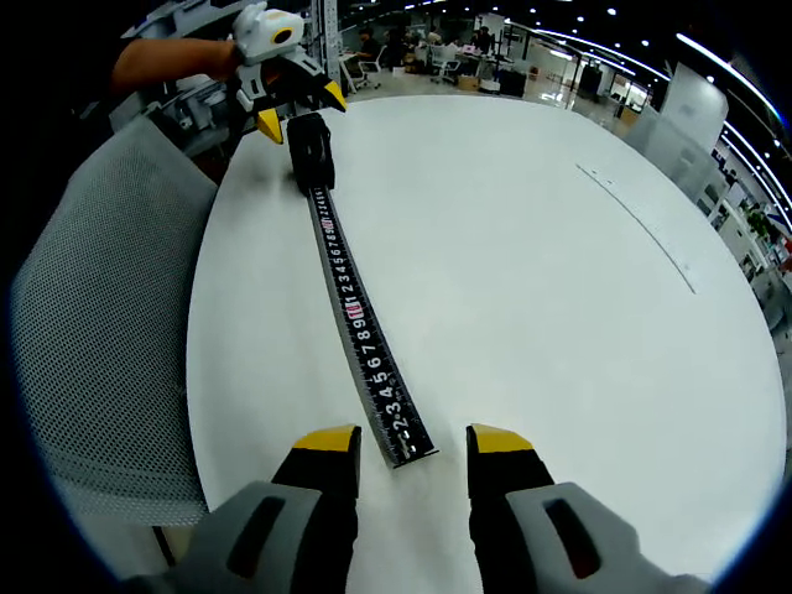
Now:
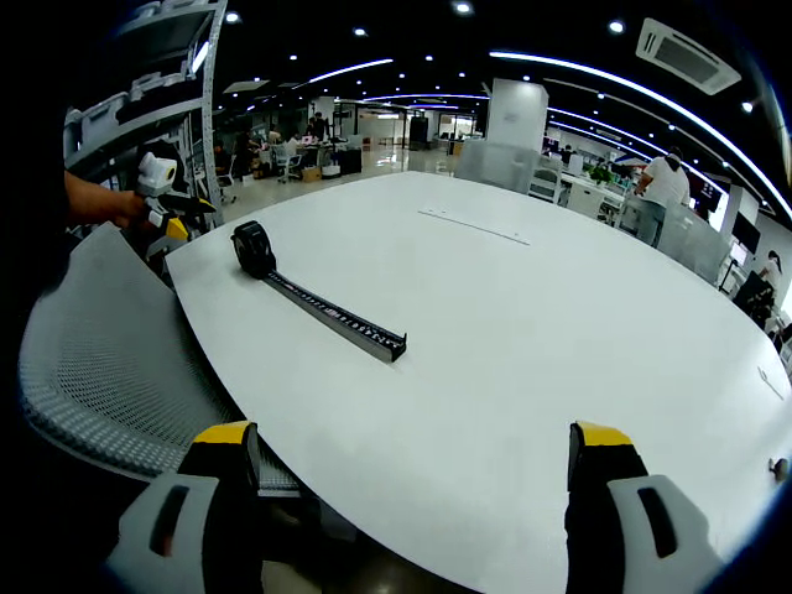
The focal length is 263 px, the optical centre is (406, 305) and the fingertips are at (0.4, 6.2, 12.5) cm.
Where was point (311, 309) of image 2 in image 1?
[325, 262]
